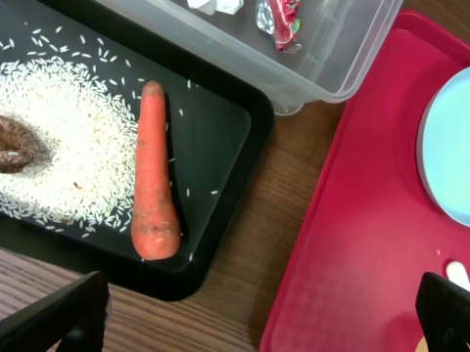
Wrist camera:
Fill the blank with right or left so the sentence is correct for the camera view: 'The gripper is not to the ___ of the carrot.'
Left.
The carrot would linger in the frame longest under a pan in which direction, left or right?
Left.
